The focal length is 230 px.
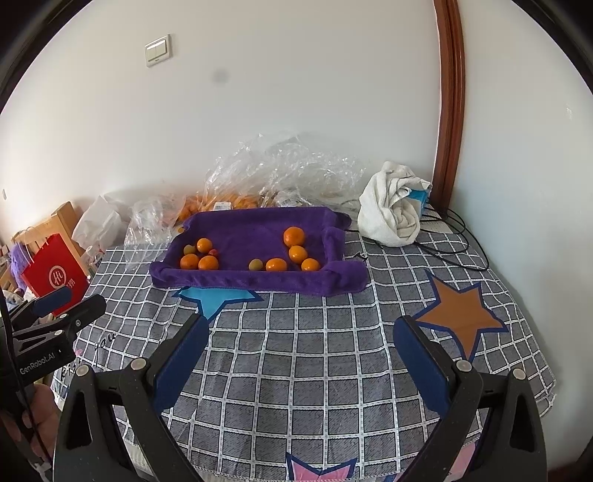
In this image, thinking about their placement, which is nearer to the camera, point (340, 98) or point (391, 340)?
point (391, 340)

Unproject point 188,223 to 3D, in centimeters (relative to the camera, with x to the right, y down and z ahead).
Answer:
(-26.8, -6.9, 49.4)

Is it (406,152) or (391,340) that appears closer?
(391,340)

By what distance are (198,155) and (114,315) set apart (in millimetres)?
483

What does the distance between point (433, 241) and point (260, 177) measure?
0.457 meters

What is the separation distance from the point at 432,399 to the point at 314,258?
1.199 ft

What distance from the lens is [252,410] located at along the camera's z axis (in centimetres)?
22.5

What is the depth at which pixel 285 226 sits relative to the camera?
508mm

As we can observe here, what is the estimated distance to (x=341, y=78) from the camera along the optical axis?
0.452 m

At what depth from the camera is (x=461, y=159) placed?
0.494 meters

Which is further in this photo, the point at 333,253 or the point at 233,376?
the point at 333,253

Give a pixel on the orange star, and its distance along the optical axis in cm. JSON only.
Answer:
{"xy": [461, 315], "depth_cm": 29.5}

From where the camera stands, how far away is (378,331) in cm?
30.0

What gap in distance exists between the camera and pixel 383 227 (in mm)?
413

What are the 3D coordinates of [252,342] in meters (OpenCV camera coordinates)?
(-0.070, 0.129, 0.307)

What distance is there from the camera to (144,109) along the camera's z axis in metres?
0.462

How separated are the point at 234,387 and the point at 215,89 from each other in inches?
25.76

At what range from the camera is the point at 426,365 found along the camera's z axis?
0.072m
